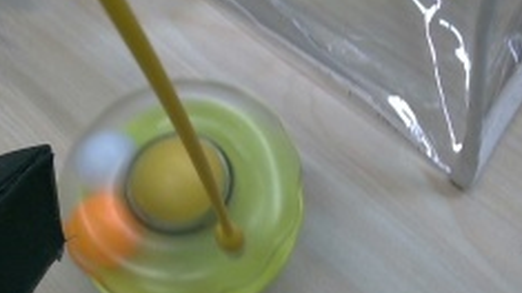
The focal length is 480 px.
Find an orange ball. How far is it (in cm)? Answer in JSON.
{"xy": [103, 227], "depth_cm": 16.5}
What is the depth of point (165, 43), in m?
0.261
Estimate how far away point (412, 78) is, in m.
0.264
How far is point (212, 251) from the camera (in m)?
0.165
